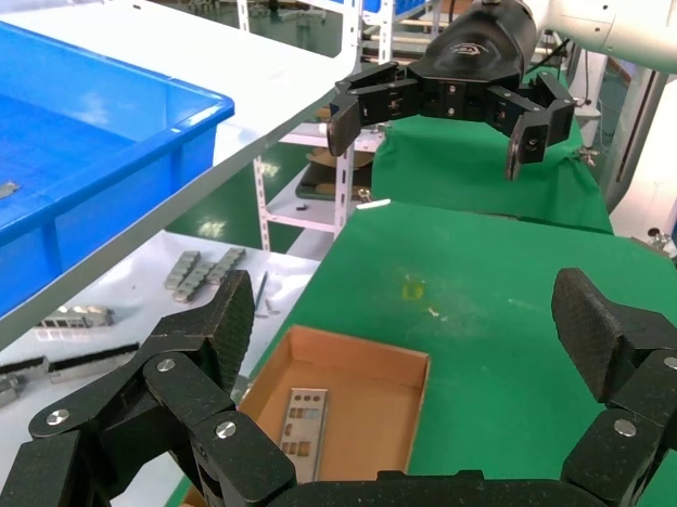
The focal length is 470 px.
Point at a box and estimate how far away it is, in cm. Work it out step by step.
Pixel: (372, 374)
Endpoints: (321, 450), (346, 336)
Size in the image = √((346 - 321)² + (450 - 336)²) = 117 px
True size ≈ 13.5 cm
Distance from the camera = focal length · true size / size in the image = 470 · 13.5 / 117 = 54.2 cm
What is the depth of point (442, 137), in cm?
136.1
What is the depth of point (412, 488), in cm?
7.1
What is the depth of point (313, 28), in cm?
504.2
